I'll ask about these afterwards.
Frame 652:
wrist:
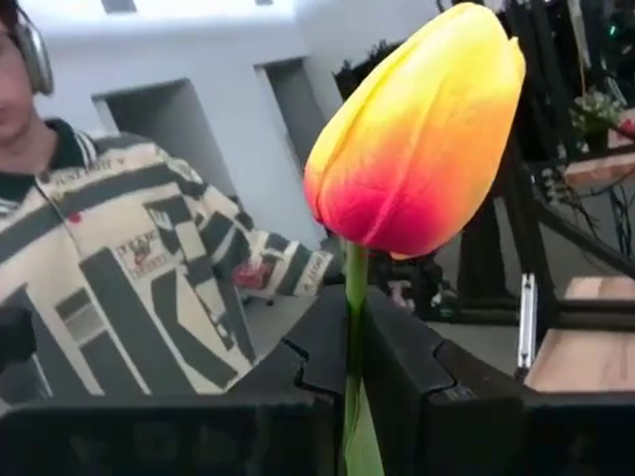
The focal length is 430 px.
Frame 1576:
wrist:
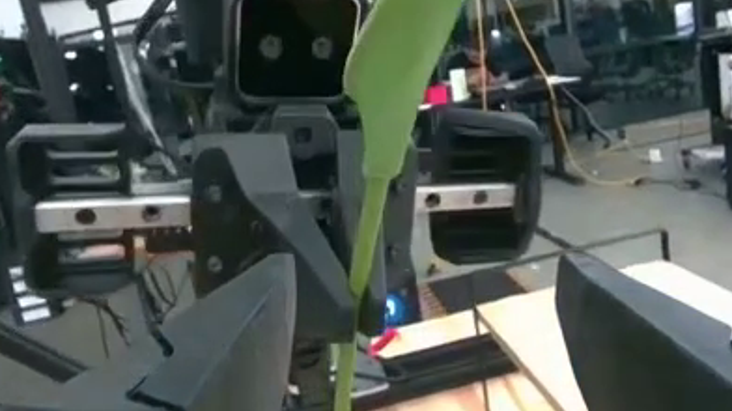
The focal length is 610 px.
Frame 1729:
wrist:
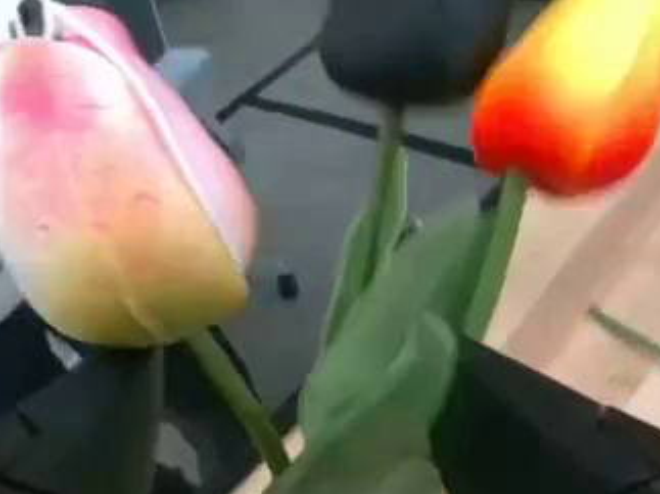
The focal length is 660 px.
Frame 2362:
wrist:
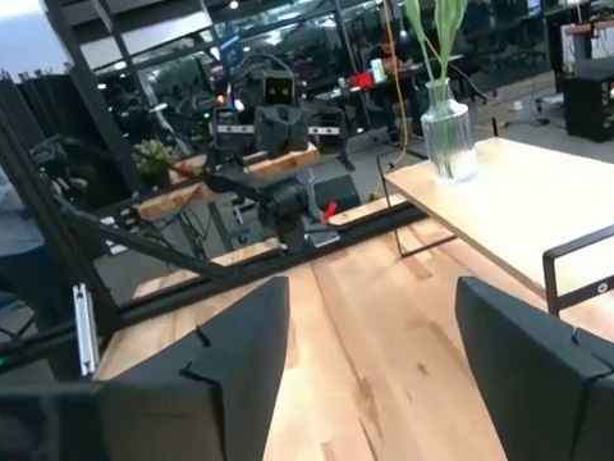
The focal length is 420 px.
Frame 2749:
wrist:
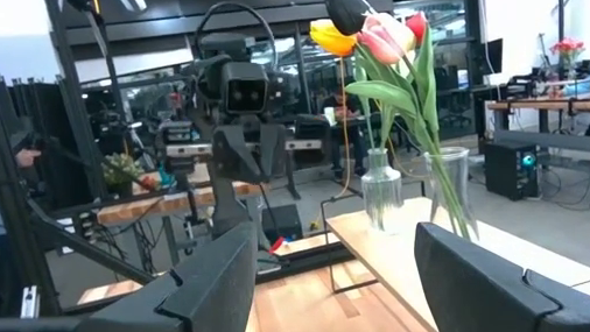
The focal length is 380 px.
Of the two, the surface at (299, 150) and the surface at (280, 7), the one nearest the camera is the surface at (299, 150).
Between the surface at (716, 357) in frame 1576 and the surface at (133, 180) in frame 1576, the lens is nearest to the surface at (716, 357) in frame 1576.
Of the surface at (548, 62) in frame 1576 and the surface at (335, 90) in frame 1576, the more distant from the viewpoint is the surface at (548, 62) in frame 1576.
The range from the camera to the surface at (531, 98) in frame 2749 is 3.325 meters.
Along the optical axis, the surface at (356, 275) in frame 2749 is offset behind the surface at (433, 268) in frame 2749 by 0.652 meters.
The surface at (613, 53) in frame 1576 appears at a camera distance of 4.600 meters.
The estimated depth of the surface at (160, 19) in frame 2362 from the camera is 4.296 meters.
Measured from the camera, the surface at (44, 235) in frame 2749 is 0.689 meters away.
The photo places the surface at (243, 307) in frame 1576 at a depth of 0.084 meters.
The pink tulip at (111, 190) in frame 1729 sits 0.083 meters from the camera.
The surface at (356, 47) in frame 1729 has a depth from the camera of 0.127 meters.
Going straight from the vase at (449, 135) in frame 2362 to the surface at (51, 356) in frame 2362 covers 0.765 meters.
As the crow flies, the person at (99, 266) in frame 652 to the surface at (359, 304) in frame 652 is 0.630 meters.
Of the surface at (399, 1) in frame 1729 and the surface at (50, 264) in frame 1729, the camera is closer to the surface at (50, 264) in frame 1729.
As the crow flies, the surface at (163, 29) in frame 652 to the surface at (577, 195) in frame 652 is 3.275 meters.
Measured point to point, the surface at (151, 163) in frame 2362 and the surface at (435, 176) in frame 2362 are 1.554 meters apart.
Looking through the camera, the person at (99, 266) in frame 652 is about 0.633 meters away.
